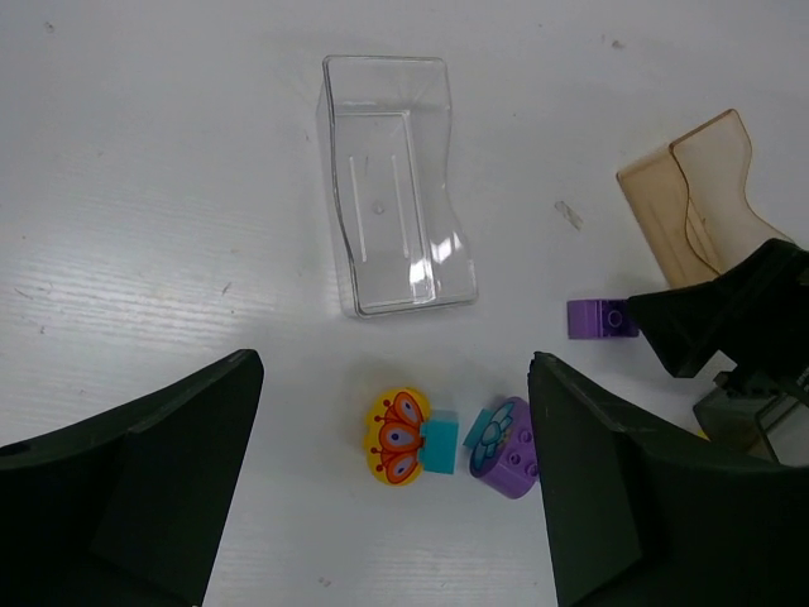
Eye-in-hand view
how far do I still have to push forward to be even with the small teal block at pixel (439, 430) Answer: 0.055 m
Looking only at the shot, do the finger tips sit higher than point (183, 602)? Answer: yes
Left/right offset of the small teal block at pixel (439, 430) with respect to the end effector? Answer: right 0.027 m
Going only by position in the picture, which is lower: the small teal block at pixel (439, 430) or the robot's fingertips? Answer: the small teal block at pixel (439, 430)
